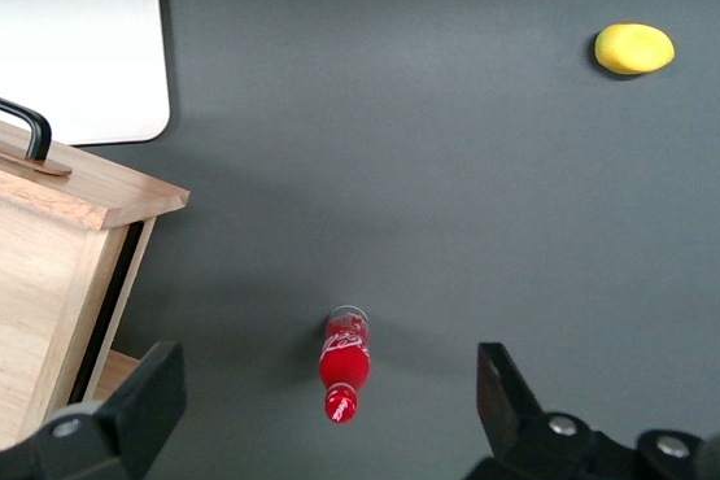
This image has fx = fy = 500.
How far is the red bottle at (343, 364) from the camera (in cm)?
50.0
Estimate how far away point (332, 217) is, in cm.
61.3
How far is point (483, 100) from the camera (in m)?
0.60
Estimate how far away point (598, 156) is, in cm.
60.7
